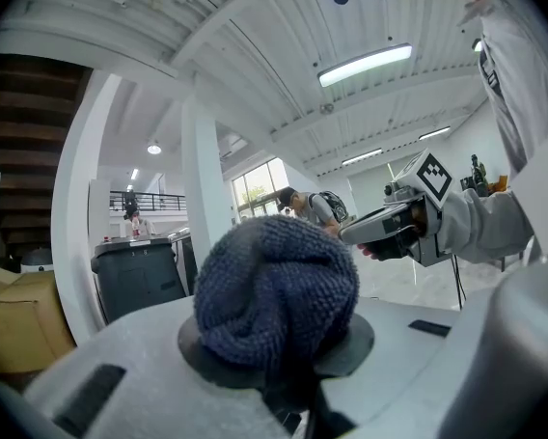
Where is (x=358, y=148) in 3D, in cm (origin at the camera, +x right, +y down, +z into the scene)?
(225.6, -186.9, 331.5)

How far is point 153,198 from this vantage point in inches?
175.48

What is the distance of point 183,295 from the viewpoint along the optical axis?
885mm

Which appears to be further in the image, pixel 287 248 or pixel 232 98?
pixel 232 98

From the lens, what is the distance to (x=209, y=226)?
0.860m

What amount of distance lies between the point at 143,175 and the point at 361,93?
252.15 inches

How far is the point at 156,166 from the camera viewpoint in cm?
407.1

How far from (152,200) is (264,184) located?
4.203 meters

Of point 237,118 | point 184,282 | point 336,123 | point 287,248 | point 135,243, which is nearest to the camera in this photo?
point 287,248

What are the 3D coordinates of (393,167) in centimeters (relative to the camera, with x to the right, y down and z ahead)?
(398.0, -167.7, 391.5)

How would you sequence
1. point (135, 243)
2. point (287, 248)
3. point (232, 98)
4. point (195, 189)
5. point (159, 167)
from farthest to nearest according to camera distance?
point (159, 167)
point (232, 98)
point (195, 189)
point (135, 243)
point (287, 248)

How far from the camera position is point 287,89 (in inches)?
57.26

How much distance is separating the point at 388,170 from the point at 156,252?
5.883 m

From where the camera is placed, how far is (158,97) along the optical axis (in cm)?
200.7

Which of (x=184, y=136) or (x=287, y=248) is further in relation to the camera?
(x=184, y=136)

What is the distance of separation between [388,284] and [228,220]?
2.281 m

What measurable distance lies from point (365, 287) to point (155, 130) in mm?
5788

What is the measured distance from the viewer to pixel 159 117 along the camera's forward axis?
2.510 metres

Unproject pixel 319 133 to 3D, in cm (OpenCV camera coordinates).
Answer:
(96.4, -177.6, 267.9)

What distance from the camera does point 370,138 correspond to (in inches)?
122.65

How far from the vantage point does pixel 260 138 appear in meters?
2.129

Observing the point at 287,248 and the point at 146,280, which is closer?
the point at 287,248

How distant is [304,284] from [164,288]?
42.86 inches
